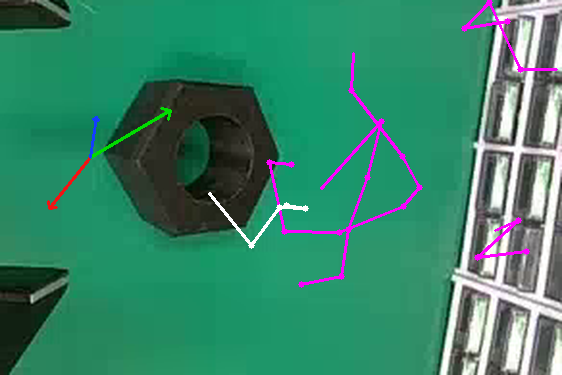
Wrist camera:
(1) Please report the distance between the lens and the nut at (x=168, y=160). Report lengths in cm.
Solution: 22.0
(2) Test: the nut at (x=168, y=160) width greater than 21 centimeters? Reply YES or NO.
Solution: NO
